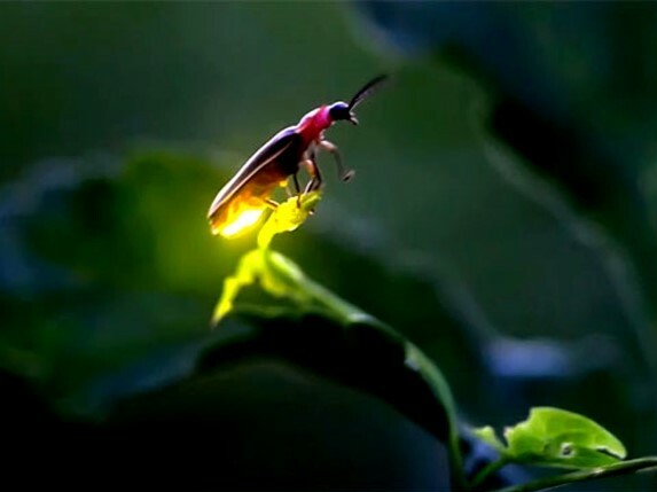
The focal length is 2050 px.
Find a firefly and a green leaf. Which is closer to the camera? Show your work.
Firefly: pixel (284, 165), depth ≈ 13.0 cm
Green leaf: pixel (330, 343), depth ≈ 15.0 cm
Comparison: 13.0 < 15.0
Answer: firefly
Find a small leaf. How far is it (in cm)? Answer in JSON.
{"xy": [562, 440], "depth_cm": 12.9}
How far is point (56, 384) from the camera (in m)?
0.19
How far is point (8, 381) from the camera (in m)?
0.19
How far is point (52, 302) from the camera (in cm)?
20.0
